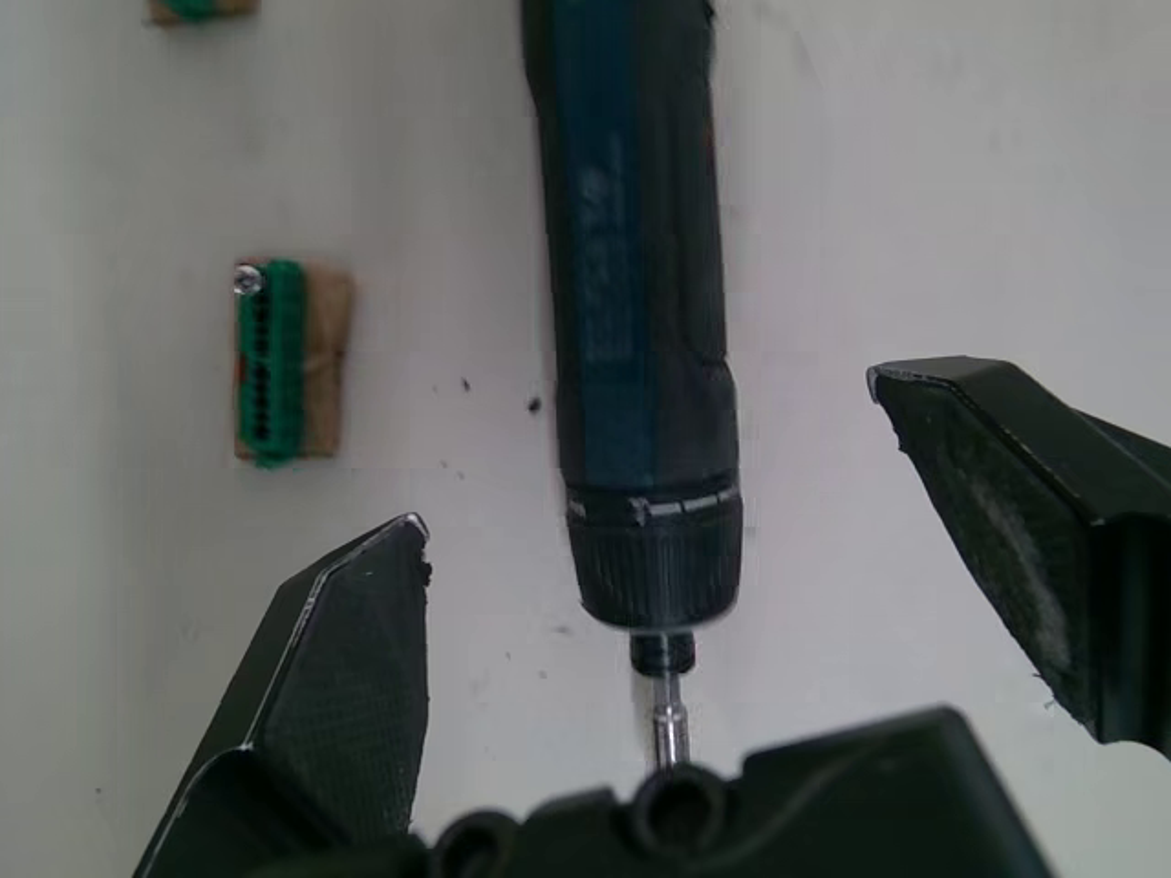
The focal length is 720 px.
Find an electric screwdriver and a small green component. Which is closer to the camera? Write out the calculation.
Electric screwdriver: pixel (619, 68), depth ≈ 12.1 cm
Small green component: pixel (269, 311), depth ≈ 15.2 cm
Comparison: 12.1 < 15.2
Closer: electric screwdriver
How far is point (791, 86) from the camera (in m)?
0.152
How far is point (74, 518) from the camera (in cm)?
17.0
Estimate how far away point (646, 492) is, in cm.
13.6
